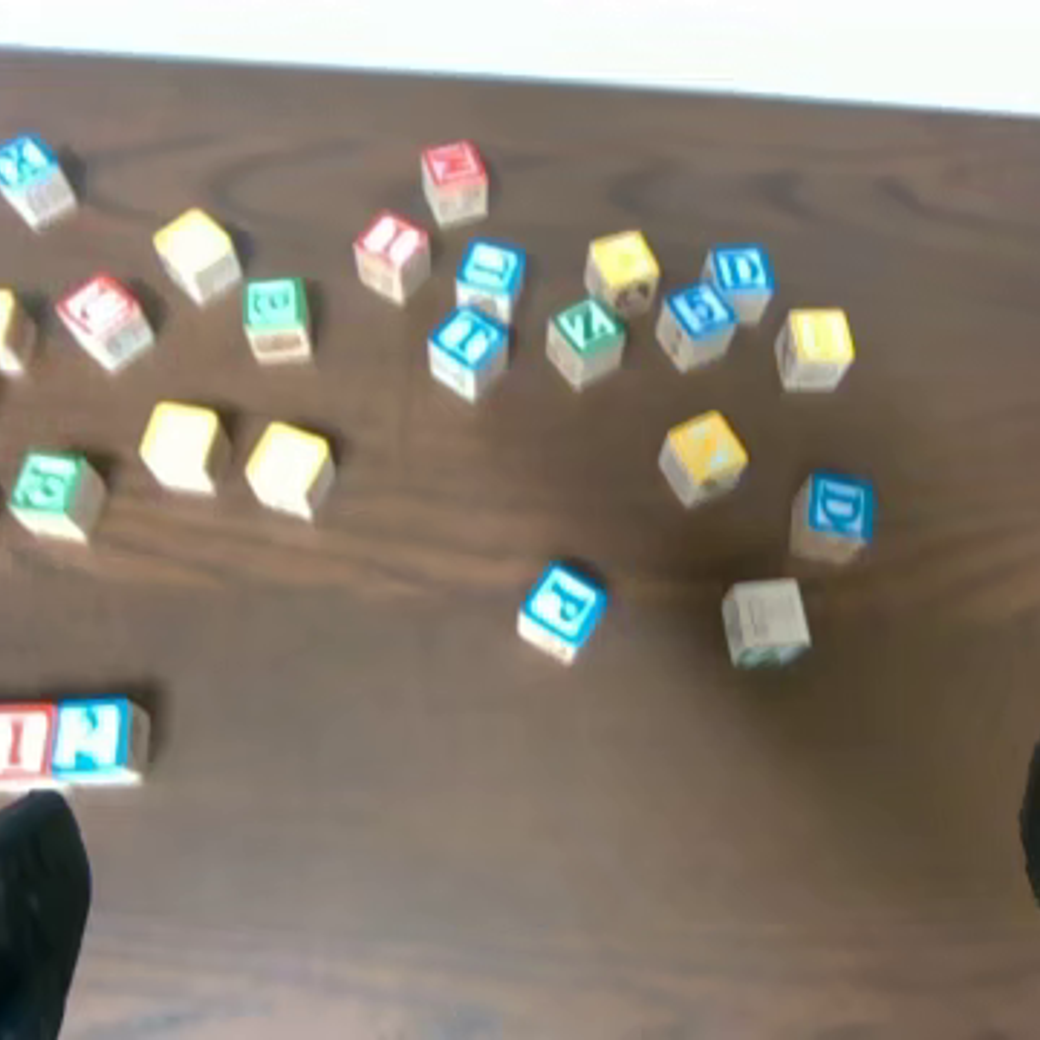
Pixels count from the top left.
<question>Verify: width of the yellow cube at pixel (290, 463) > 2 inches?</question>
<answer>no</answer>
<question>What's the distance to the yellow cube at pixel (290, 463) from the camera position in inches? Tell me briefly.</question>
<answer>17.5 inches.</answer>
